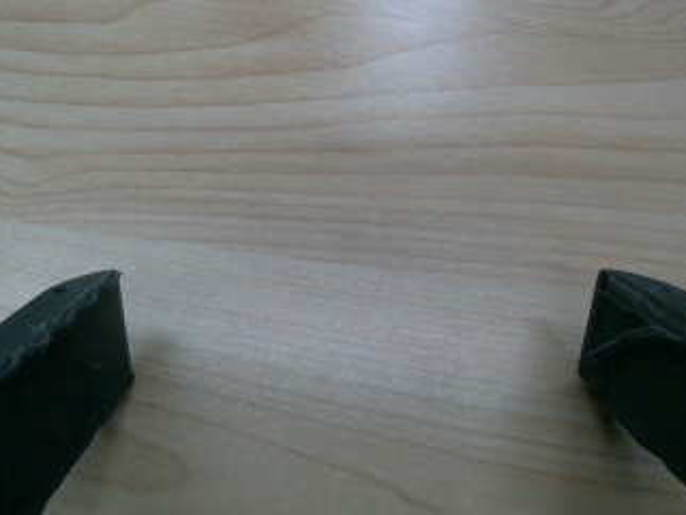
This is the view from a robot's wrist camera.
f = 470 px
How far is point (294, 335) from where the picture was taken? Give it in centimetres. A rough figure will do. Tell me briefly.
I'd estimate 10 centimeters.
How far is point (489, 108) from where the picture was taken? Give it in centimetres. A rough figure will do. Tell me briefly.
I'd estimate 13 centimeters.
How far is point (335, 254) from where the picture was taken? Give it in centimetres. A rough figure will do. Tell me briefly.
I'd estimate 11 centimeters.
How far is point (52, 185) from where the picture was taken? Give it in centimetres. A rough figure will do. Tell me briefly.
I'd estimate 11 centimeters.
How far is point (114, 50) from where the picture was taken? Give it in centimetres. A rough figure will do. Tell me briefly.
I'd estimate 13 centimeters.
